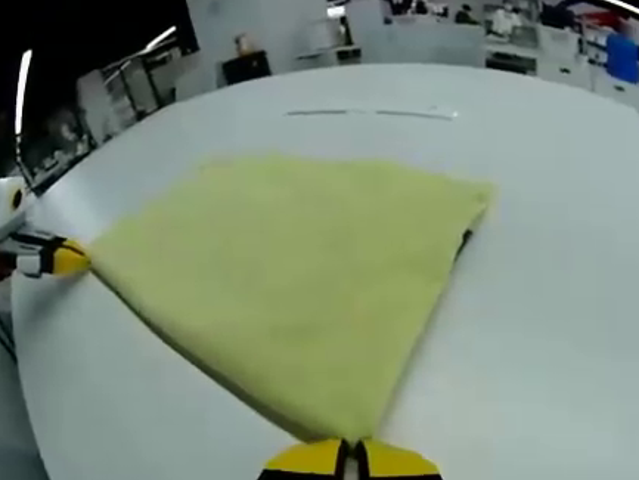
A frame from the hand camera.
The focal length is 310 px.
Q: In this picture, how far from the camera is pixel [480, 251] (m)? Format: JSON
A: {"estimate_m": 0.178}
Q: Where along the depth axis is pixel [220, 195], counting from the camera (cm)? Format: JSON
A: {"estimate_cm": 30.8}
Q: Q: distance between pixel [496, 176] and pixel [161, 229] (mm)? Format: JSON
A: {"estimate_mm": 322}
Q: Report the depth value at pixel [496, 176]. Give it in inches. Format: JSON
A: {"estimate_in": 9.8}
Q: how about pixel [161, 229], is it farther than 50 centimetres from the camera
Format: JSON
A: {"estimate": false}
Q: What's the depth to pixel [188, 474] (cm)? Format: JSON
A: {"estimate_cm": 10.7}
